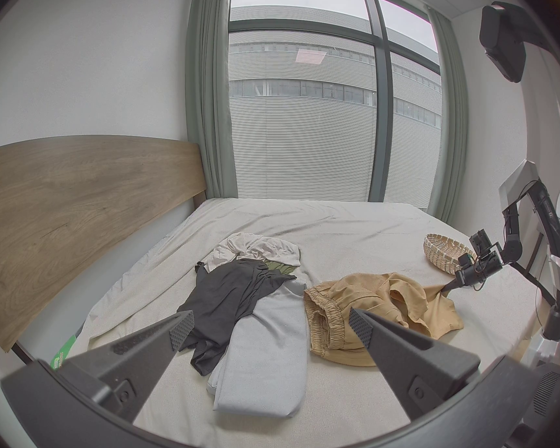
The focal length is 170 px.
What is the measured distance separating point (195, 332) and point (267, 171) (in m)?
1.361

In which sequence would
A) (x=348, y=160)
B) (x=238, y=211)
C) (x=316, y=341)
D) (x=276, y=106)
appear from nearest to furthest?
(x=316, y=341) → (x=238, y=211) → (x=276, y=106) → (x=348, y=160)

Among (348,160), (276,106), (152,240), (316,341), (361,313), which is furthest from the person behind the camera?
(348,160)

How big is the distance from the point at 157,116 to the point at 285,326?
1.174 metres

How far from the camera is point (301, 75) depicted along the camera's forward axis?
3.860ft

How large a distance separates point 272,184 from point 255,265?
3.596 feet

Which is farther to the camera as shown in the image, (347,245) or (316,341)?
(347,245)

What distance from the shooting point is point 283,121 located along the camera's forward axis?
1319 millimetres

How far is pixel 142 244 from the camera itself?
60.8cm

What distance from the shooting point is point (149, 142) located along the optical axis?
620 mm

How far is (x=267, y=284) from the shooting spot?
1.465 ft

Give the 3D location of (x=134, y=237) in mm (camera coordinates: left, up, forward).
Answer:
(608, -54, 563)

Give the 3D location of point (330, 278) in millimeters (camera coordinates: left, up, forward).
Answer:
(-162, -174, 515)

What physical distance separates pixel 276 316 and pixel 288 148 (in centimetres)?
136.0

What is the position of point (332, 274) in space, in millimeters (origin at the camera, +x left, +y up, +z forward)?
(-176, -166, 537)

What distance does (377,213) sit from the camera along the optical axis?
3.726 feet

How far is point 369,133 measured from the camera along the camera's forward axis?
140.2 cm

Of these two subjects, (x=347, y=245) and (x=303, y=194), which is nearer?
(x=347, y=245)

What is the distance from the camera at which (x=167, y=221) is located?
834 millimetres

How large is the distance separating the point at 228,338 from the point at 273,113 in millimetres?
1540

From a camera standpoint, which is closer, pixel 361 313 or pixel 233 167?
pixel 361 313

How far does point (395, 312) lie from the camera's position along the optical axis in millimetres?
273

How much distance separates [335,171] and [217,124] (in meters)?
1.086
